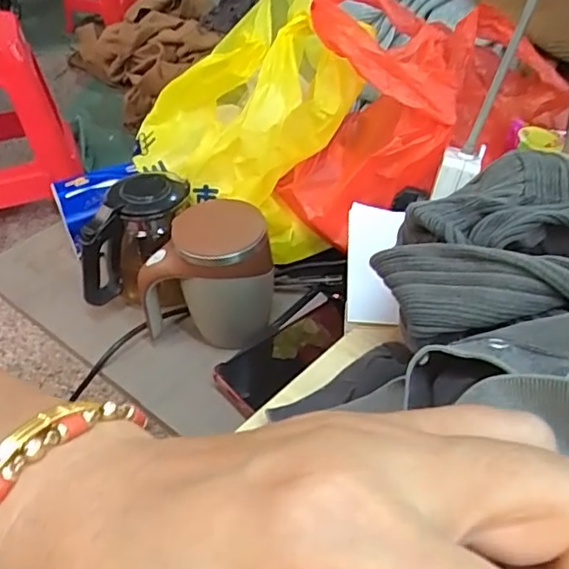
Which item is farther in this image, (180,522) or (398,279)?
(398,279)

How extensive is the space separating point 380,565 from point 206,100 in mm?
673

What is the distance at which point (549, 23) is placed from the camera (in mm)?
709

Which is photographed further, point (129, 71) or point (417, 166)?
point (129, 71)

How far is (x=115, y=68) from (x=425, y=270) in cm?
201.1

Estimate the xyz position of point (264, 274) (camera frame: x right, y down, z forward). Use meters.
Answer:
(-0.019, -0.010, 0.561)

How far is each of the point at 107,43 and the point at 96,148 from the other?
1.258ft

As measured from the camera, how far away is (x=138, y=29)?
78.62 inches

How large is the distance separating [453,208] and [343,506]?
29.1cm

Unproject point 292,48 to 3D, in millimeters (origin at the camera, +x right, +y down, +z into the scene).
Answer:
(8, -245, 616)

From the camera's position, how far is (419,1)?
2.589 ft

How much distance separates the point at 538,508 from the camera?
0.360 ft

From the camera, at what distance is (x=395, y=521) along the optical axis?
0.327 feet

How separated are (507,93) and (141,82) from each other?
1.480 meters

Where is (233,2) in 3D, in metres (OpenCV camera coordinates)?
(-0.160, -0.882, 1.853)

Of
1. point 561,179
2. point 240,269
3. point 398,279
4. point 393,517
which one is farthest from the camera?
point 240,269

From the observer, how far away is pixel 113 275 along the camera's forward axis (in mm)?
655

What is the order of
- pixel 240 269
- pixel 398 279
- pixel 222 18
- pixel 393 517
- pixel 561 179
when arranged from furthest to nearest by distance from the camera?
pixel 222 18, pixel 240 269, pixel 561 179, pixel 398 279, pixel 393 517

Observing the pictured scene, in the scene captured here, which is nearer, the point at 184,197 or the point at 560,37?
the point at 184,197

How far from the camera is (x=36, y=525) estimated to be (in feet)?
0.439

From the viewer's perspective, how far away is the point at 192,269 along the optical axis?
0.536 m

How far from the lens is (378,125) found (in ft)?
2.203

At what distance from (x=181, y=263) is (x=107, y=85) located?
74.69 inches
